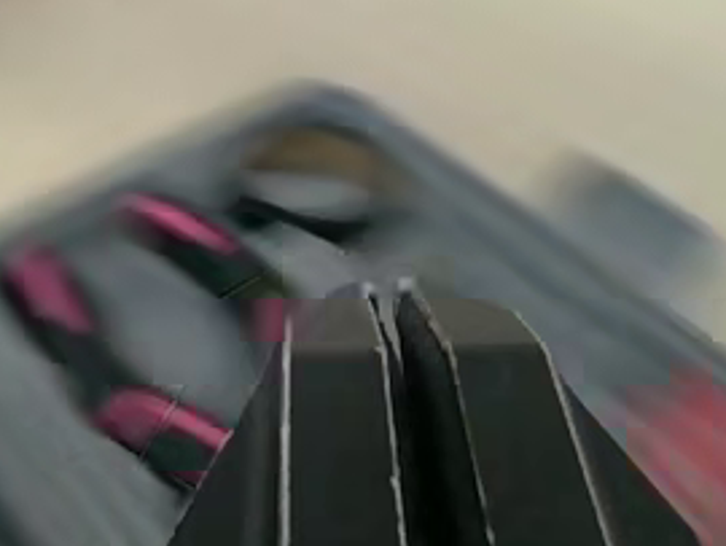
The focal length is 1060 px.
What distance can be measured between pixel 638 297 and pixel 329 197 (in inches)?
3.14

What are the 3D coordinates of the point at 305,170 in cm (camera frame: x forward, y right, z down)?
(27.6, -1.6, -2.7)

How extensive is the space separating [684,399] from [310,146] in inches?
4.59

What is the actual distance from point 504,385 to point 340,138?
0.215 meters

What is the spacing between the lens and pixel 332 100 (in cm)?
29.1

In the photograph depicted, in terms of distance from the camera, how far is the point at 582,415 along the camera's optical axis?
0.072 metres

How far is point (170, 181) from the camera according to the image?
268 millimetres

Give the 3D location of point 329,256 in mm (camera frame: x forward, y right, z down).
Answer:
(253, -9, -4)

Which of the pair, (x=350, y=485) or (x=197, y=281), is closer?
(x=350, y=485)

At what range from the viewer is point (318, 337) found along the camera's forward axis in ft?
0.257

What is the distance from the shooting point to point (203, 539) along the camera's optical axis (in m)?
0.065

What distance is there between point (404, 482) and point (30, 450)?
0.160m

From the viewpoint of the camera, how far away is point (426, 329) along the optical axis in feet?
0.262

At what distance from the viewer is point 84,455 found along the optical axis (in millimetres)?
207

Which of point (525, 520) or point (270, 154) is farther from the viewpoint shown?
point (270, 154)

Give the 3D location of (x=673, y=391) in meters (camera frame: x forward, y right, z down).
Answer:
(0.224, 0.064, 0.025)

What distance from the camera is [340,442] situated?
0.223ft

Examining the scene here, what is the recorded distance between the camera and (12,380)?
0.733 feet
